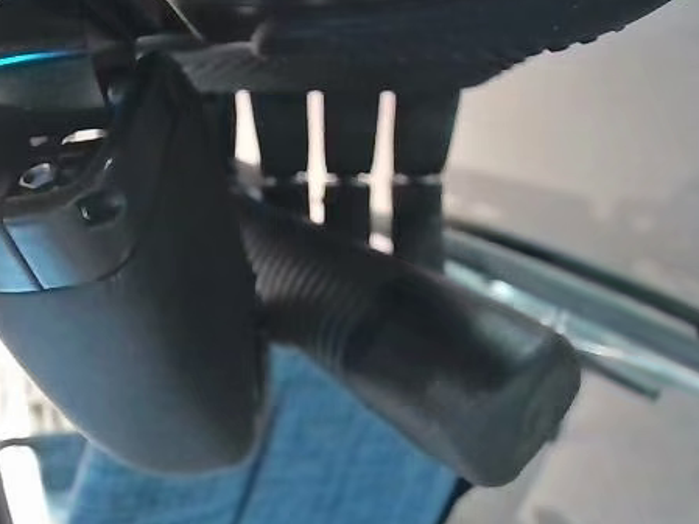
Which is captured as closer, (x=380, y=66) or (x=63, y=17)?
(x=63, y=17)

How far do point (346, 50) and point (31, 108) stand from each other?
0.044 meters

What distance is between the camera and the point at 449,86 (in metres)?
0.097

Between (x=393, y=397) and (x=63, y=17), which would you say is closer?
(x=63, y=17)

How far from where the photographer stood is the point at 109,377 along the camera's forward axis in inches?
2.63

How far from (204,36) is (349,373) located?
0.233ft

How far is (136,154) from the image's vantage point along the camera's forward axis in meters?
0.056

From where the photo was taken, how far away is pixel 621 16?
0.231ft

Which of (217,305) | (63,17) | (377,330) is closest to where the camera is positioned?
(63,17)

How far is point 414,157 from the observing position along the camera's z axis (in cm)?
13.9

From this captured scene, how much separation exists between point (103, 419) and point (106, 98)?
50mm

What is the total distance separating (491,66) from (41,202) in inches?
2.89

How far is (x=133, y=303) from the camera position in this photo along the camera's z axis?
0.061m

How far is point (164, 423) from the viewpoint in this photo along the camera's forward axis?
2.98 inches

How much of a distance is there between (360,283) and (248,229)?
0.036 meters

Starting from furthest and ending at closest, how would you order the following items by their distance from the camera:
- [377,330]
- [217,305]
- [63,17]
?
[377,330] → [217,305] → [63,17]

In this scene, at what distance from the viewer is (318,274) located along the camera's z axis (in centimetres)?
11.1

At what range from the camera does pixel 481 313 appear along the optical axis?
0.100 m

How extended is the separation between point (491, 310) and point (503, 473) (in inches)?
1.21

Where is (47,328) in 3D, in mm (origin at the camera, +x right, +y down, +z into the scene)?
(-41, 9, 59)

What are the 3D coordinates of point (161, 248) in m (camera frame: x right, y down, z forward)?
(-0.026, -0.002, 0.061)

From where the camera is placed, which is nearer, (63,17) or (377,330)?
(63,17)

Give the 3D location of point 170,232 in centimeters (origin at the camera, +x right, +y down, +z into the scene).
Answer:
(-2.5, -0.4, 6.2)
